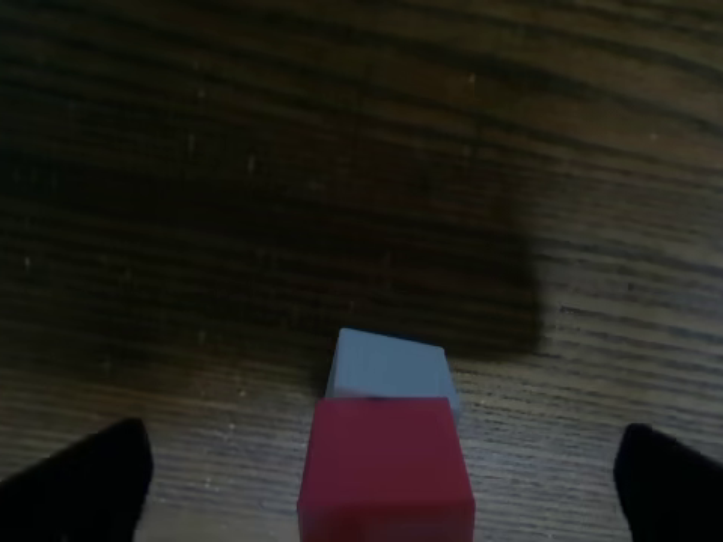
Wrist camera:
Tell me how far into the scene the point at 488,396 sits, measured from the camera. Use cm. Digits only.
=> 12.4
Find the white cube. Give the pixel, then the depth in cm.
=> 387,366, 10.6 cm
